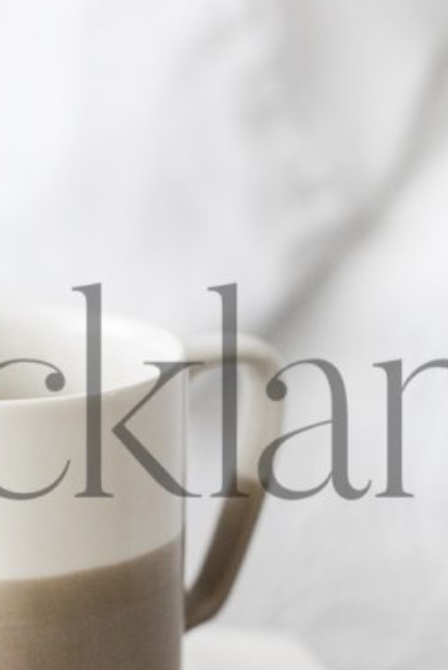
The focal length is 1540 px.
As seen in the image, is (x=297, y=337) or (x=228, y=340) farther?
(x=297, y=337)

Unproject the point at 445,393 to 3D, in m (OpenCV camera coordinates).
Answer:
(0.09, 0.02, 0.65)

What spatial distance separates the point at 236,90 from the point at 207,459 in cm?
17

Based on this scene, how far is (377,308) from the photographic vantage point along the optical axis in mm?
667

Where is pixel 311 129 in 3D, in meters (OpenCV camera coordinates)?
(0.04, -0.09, 0.66)

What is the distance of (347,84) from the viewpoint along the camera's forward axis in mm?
657

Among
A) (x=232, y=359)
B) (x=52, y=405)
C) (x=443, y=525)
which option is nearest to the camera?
(x=52, y=405)

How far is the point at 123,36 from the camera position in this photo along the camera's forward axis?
26.1 inches

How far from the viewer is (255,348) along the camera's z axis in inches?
17.4

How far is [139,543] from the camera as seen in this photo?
396 millimetres

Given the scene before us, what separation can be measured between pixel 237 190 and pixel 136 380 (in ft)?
0.80

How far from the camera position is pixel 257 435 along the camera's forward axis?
18.3 inches

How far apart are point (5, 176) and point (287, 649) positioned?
26cm

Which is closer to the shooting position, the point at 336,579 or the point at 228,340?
the point at 228,340

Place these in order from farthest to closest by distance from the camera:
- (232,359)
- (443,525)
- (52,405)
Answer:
(443,525) → (232,359) → (52,405)

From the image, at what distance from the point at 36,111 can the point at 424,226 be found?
0.18 m

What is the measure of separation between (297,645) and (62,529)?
0.69 ft

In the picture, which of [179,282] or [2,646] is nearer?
[2,646]

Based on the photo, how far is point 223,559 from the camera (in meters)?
0.47

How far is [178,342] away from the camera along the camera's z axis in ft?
1.37

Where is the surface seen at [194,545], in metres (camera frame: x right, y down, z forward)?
(-0.01, 0.10, 0.73)

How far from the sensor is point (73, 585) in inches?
15.1

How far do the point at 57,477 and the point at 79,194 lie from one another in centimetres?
32
